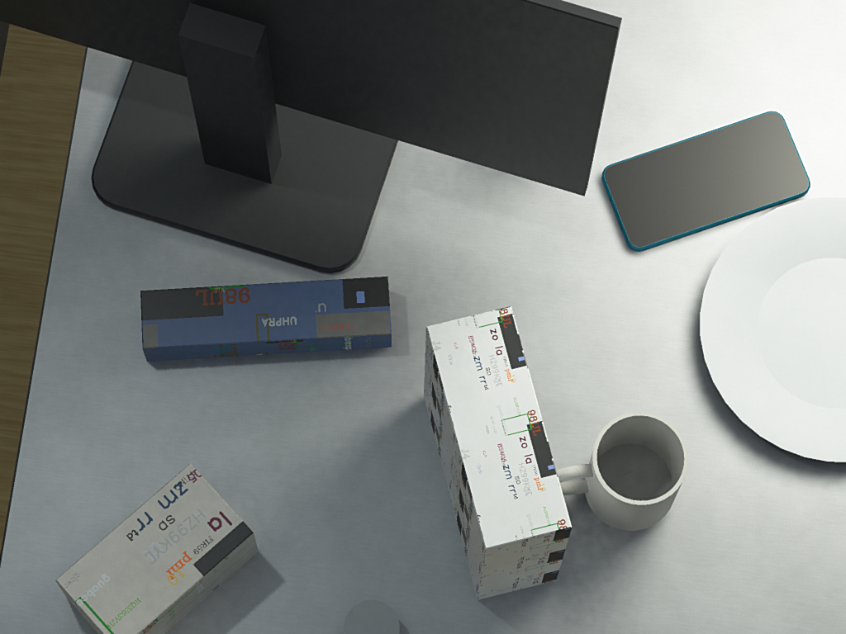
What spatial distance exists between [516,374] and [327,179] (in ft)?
1.02

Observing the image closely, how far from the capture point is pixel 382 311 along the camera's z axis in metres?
2.10

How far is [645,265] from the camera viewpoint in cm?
215.0

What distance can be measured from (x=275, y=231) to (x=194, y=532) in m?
0.26

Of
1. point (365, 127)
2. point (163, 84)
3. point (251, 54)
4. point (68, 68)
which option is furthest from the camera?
point (68, 68)

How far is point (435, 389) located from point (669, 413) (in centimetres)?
22.7

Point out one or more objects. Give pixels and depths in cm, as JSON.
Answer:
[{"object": "monitor", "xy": [337, 68], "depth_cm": 194.4}]

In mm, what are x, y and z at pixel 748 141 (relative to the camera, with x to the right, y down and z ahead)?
(255, -138, 2170)

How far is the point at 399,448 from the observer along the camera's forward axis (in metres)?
2.11

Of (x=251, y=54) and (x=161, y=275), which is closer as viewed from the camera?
(x=251, y=54)

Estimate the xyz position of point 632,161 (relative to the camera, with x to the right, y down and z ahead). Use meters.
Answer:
(0.164, -0.122, 2.165)

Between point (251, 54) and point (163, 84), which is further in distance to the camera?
point (163, 84)

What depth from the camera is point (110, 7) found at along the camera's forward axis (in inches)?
77.57

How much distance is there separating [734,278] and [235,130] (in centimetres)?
40.3

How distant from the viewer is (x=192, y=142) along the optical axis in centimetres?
216.5

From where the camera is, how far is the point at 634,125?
218.2 cm

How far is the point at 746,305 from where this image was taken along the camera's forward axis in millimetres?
2134

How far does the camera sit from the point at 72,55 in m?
3.07
